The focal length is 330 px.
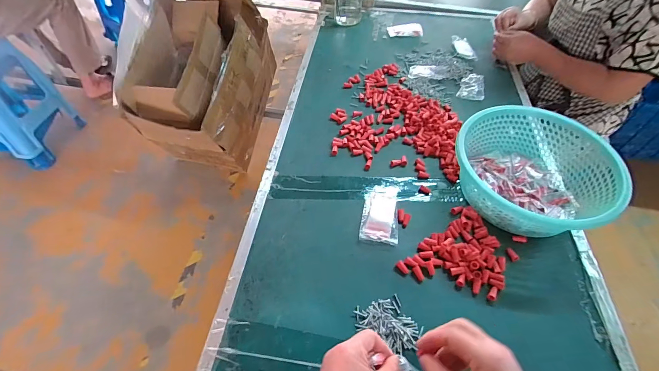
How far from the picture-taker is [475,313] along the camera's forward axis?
51.5 cm

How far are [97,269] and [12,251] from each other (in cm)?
41.4

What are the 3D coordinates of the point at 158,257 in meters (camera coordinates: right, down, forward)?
(-0.711, 0.300, 1.357)

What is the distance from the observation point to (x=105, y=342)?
3.801 ft

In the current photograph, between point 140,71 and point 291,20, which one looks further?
point 291,20

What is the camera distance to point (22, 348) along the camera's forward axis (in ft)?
3.708

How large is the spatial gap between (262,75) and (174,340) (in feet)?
3.802

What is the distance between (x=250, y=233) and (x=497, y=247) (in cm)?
43.9

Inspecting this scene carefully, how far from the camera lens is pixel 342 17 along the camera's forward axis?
3.420 ft

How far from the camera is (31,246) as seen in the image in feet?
4.618

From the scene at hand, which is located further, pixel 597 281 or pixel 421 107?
pixel 421 107

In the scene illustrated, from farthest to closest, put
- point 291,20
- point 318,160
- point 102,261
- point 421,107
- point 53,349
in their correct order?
point 291,20
point 102,261
point 53,349
point 421,107
point 318,160

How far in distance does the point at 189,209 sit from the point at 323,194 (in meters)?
1.065

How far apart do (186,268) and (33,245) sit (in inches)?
27.85

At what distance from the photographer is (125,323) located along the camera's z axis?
1.198 metres

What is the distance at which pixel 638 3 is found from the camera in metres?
0.718

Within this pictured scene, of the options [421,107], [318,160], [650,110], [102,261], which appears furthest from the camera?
[650,110]

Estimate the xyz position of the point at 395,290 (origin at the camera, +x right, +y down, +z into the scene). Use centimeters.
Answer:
(10.6, 16.8, 52.0)

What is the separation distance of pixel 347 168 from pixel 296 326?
13.03 inches

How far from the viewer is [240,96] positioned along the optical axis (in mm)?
1336

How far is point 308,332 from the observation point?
1.548 ft

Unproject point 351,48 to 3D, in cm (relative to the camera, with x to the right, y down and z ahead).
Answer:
(6.6, -41.1, 98.2)

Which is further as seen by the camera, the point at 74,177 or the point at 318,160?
the point at 74,177
